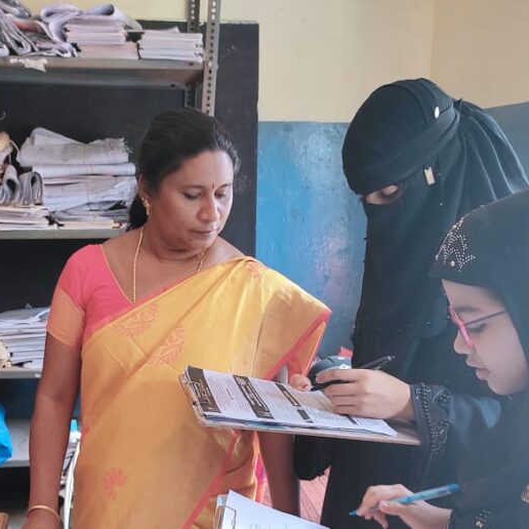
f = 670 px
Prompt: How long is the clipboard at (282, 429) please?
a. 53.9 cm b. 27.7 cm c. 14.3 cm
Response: b.

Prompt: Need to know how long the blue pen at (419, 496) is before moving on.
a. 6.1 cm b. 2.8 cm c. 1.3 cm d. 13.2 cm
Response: d.

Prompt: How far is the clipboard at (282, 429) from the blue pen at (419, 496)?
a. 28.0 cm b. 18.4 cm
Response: b.

